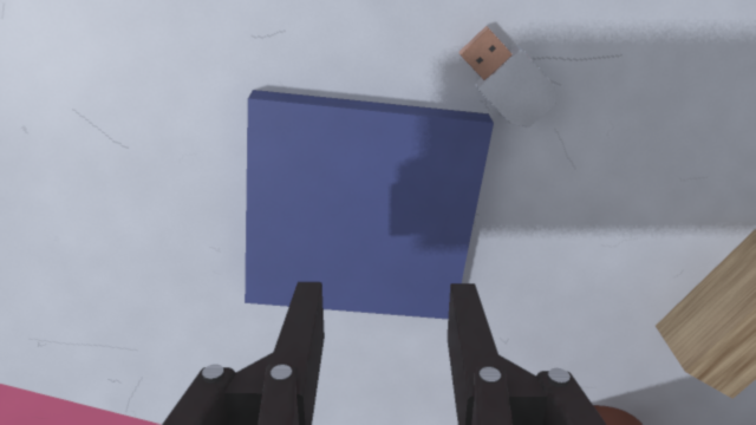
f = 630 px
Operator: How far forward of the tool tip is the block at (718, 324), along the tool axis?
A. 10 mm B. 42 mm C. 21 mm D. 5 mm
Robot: B
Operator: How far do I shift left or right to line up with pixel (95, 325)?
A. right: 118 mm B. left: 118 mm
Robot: B
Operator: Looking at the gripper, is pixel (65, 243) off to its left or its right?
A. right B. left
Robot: B
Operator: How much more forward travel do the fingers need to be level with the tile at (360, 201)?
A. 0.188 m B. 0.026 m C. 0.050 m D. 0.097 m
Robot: C
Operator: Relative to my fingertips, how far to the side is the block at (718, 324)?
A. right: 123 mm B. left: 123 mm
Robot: A
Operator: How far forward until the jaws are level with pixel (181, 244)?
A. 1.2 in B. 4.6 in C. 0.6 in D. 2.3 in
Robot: D
